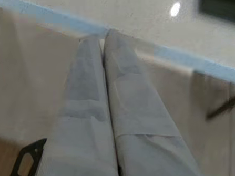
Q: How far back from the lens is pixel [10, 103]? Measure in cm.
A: 135.7 cm
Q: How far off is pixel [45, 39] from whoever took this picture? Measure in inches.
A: 58.5 in
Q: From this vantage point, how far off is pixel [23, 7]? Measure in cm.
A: 51.0 cm
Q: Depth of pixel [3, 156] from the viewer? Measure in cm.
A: 129.2 cm
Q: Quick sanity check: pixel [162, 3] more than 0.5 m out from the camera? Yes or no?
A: Yes
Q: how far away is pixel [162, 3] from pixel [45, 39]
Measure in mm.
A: 982 mm
